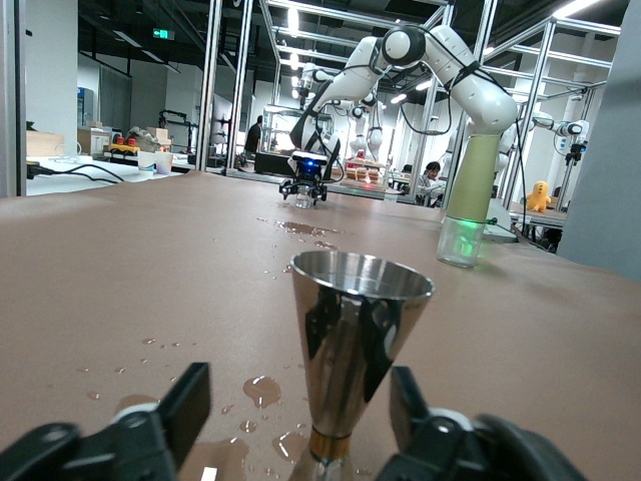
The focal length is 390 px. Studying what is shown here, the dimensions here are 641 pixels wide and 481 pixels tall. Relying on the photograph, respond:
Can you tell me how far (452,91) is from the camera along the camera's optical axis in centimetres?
94.5

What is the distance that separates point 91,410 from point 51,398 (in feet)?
0.08

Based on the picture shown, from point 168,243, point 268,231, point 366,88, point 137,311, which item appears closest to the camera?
point 137,311

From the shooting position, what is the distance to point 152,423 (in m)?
0.11

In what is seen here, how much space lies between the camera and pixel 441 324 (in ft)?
1.35

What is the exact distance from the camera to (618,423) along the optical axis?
0.28m

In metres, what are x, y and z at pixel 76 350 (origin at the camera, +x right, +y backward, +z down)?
(-0.168, -0.262, 0.072)

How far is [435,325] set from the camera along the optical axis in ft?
1.33

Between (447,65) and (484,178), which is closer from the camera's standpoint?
(484,178)

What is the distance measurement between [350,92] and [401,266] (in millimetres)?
1103

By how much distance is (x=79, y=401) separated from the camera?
0.705 feet

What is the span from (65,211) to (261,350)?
1.736ft

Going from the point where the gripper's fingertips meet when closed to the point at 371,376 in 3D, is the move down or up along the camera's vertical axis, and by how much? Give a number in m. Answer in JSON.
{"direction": "up", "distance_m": 0.022}

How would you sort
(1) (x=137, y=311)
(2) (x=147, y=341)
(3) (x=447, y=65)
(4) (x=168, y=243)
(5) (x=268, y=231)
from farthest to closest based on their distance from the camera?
1. (3) (x=447, y=65)
2. (5) (x=268, y=231)
3. (4) (x=168, y=243)
4. (1) (x=137, y=311)
5. (2) (x=147, y=341)

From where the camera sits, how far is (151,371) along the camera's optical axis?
252 mm

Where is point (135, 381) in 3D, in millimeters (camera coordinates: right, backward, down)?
(-117, -239, 85)

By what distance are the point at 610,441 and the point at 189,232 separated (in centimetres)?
58.1

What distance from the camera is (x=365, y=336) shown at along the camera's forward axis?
4.36 inches

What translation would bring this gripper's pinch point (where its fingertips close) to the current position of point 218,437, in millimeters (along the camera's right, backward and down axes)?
(-45, -41, 40)

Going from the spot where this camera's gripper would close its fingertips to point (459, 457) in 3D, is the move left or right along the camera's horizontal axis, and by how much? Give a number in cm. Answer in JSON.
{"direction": "right", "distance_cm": 4.6}

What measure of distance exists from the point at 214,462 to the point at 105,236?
1.456 feet

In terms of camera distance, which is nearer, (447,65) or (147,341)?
(147,341)

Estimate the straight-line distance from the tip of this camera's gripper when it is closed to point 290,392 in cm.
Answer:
9.6

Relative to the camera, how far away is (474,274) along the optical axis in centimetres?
65.6

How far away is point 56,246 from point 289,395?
381 mm

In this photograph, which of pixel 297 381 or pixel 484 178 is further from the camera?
pixel 484 178

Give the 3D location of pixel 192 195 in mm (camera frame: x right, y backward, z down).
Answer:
(-351, -1040, -131)
